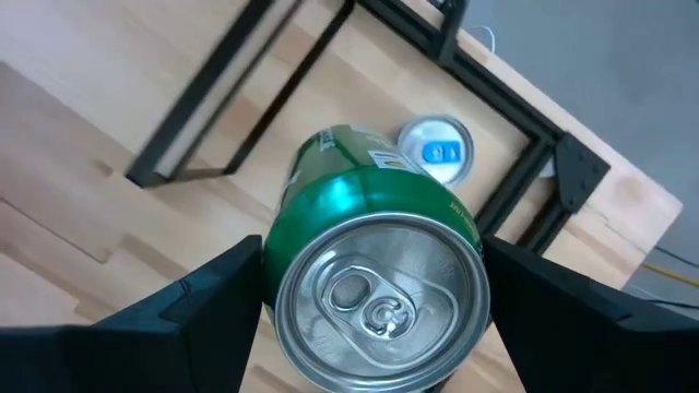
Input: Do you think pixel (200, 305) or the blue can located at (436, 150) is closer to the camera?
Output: pixel (200, 305)
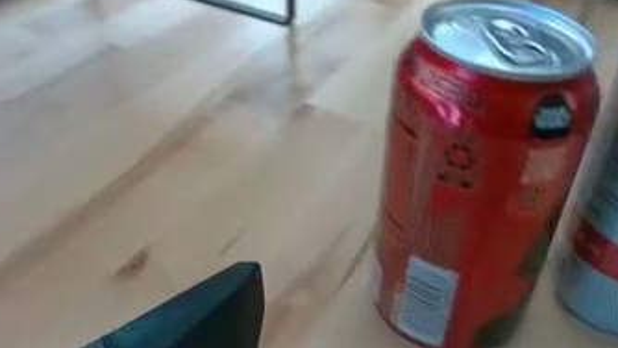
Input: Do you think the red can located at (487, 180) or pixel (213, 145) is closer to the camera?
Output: the red can located at (487, 180)
